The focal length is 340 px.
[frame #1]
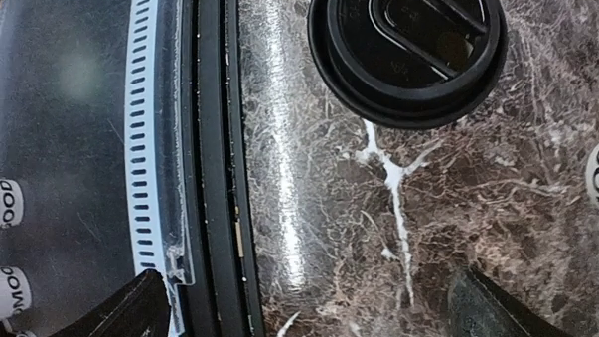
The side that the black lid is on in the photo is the right.
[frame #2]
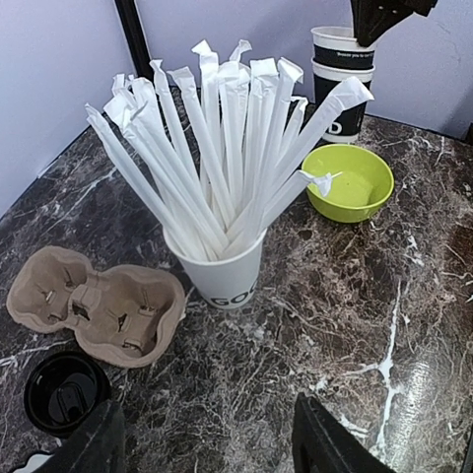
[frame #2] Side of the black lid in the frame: left.
